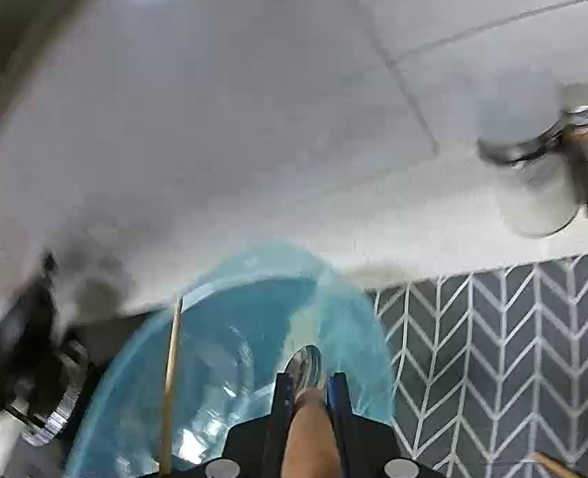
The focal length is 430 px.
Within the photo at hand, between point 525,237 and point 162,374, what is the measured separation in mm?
348

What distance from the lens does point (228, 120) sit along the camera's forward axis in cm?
46.3

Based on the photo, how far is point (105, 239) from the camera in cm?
71.2

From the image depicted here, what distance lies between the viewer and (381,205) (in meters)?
0.470

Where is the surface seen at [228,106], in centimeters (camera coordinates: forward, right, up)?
(44.9, -7.2, 14.5)

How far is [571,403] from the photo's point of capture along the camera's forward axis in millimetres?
220

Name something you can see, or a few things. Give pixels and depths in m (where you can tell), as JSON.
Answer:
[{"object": "metal cup", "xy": [534, 172], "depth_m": 0.291}, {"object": "metal spoon", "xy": [305, 365]}, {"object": "chevron mat", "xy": [519, 349], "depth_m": 0.271}]

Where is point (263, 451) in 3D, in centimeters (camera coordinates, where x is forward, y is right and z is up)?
(8.5, -0.7, -4.6)

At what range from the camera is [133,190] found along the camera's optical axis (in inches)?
23.35

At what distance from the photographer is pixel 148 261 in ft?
2.357

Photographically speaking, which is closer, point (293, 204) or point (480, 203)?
point (480, 203)

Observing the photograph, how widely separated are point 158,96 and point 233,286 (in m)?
0.259

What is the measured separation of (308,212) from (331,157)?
0.086 m

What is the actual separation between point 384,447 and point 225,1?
39.4 cm

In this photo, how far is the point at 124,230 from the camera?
0.673 m

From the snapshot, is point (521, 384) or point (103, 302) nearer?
point (521, 384)

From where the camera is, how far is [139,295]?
2.444 feet

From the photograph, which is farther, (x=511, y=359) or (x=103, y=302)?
(x=103, y=302)
